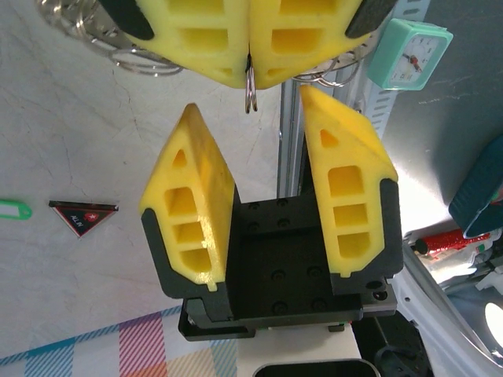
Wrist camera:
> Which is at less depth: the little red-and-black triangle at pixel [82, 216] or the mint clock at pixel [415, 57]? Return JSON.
{"value": "mint clock"}
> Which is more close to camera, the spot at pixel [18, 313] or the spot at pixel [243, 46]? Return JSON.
{"value": "spot at pixel [243, 46]"}
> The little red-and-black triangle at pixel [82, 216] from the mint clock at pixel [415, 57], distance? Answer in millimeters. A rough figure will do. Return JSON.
{"value_mm": 399}
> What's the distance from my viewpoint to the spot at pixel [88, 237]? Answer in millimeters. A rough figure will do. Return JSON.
{"value_mm": 391}
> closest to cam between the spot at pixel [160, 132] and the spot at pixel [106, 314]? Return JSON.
{"value": "spot at pixel [160, 132]"}
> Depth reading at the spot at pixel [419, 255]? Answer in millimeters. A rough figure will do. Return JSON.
{"value_mm": 714}
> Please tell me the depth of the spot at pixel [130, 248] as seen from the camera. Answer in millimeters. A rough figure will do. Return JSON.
{"value_mm": 431}
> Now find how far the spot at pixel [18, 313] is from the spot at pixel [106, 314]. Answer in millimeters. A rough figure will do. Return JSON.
{"value_mm": 129}
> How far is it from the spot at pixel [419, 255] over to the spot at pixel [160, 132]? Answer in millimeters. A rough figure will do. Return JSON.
{"value_mm": 661}
